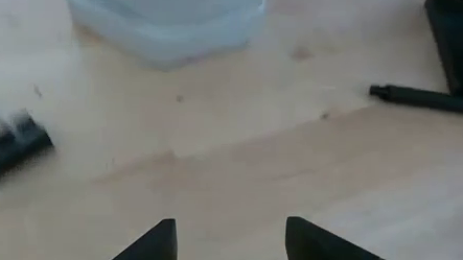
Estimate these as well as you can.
**Using screen coordinates where y increases downward, is the dy needed to move a cursor from the black pen at x=452, y=103 to the black binder clip at x=8, y=146 positive or negative?
a: positive
b: negative**
a: positive

**Looking at a see-through print of this image from behind, is the black pen at x=452, y=103 to the right or left of the black binder clip at x=8, y=146?
a: right
b: left**
b: left

**In a y-up frame laid over the photo, is the y component of the offset vector from the black pen at x=452, y=103 toward the black binder clip at x=8, y=146 negative or positive?
a: positive
b: negative**
b: negative

**If the black binder clip at x=8, y=146 tows the black pen at x=452, y=103 behind it, which way is the pair heading in the image, left or right?
a: left
b: right**
a: left

